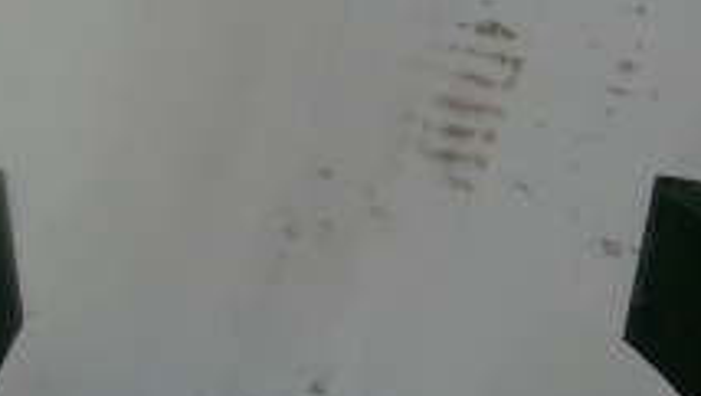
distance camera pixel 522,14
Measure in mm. 305 millimetres
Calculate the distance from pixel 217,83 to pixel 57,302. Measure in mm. 142 millimetres
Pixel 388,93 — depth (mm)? 316 millimetres
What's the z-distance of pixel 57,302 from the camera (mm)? 351 millimetres
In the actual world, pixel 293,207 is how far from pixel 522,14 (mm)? 129 millimetres
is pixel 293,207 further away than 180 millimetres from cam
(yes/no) yes
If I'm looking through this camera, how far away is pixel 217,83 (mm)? 325 millimetres
